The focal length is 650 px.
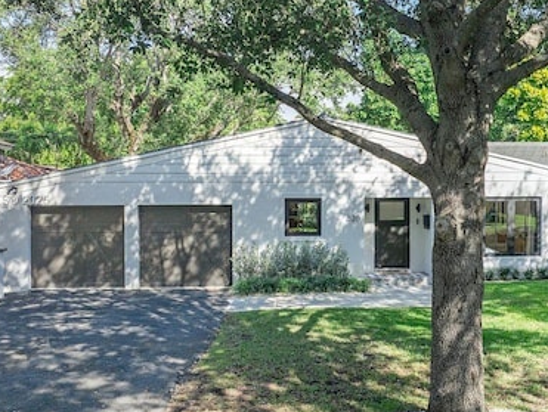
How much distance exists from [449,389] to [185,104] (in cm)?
1943

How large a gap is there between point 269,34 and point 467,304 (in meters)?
3.31

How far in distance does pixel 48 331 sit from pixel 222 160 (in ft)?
20.7

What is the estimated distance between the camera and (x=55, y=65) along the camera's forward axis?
2204cm

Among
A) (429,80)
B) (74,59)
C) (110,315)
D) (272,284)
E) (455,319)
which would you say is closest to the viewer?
(455,319)

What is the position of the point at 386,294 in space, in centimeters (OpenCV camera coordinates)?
(249, 196, 1421)

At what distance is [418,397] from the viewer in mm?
6830

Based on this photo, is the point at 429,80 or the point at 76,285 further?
the point at 429,80

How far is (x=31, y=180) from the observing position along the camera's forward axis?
16.2 m

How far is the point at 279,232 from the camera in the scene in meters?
16.1

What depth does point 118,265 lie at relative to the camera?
53.8 ft

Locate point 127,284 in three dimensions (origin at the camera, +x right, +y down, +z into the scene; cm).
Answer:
(-353, 191, 1632)

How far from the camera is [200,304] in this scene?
13.7m

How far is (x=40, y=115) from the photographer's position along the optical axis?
2628cm

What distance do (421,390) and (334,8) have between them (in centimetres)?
417

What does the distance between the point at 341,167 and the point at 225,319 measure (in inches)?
222

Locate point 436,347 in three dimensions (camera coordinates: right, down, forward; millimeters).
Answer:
(1439, 1256, 5653)

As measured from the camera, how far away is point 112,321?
12.1 meters

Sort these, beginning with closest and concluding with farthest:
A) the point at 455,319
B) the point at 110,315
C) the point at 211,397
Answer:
the point at 455,319, the point at 211,397, the point at 110,315

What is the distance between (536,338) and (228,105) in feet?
63.5

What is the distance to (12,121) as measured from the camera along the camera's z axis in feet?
122

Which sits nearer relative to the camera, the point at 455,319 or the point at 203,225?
the point at 455,319

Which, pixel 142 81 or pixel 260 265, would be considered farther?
pixel 142 81
